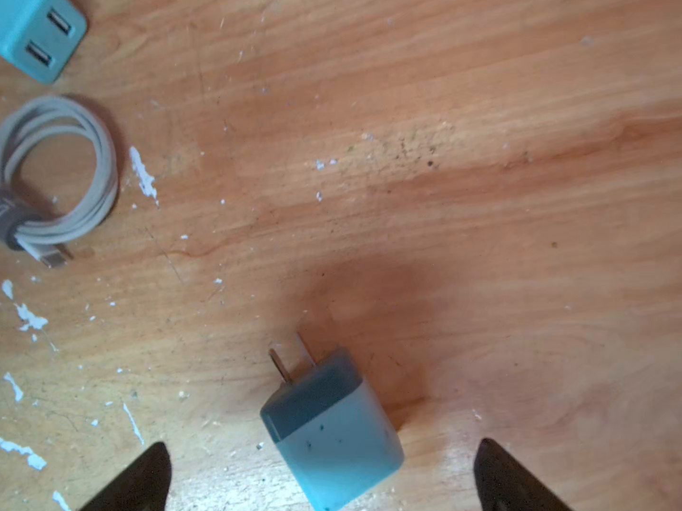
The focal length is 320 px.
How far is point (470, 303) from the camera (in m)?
0.146
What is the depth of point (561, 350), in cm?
14.1
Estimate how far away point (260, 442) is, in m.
0.149
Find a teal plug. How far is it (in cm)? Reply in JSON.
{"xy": [323, 416], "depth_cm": 12.1}
